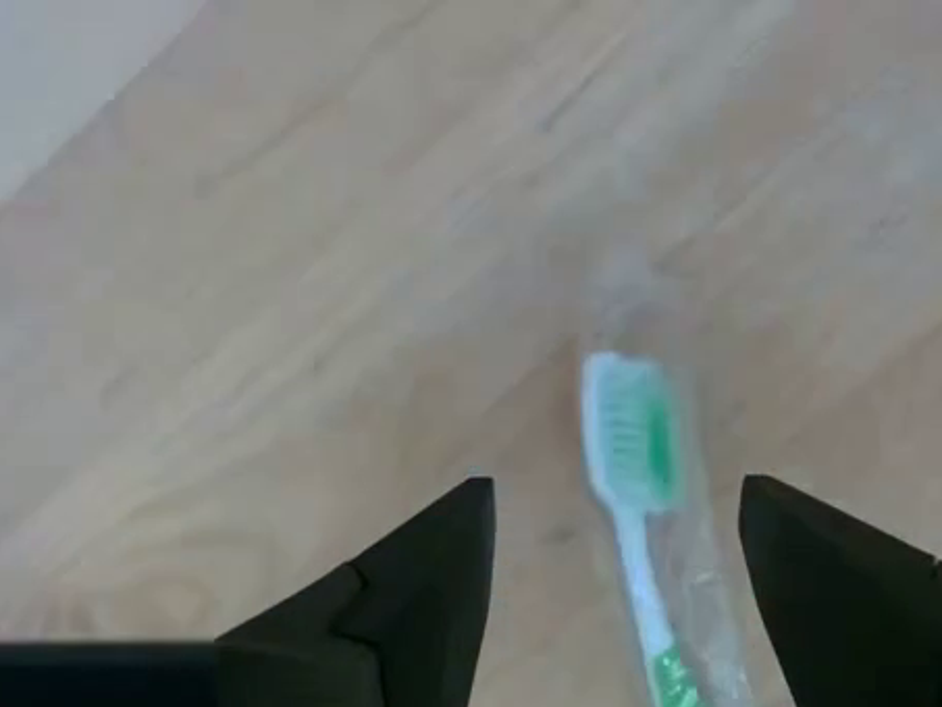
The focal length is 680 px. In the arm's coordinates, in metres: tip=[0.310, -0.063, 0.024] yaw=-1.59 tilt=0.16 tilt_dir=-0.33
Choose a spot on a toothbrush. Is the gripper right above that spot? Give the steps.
Toothbrush: at (633, 443)
Spot straight below the gripper: (591, 436)
Gap right in the picture ~ 0.009 m
Gap up in the picture ~ -0.002 m
Picture right, in the arm's axes = (cos(yaw), sin(yaw)) = (cos(-1.59), sin(-1.59)) = (-0.019, -1.000)
Picture up, in the arm's axes = (-sin(yaw), cos(yaw)) = (1.000, -0.019)
Move = gap right * picture right + gap up * picture up = 0.009 * (-0.019, -1.000) + (-0.002) * (1.000, -0.019) = (-0.002, -0.009) m
Goal = tip + move = (0.310, -0.063) + (-0.002, -0.009) = (0.308, -0.072) m
Distance to move = sqrt((-0.002)**2 + (-0.009)**2) = 0.009 m
Lined up (within 0.02 m)? 0.009 < 0.02, so yes
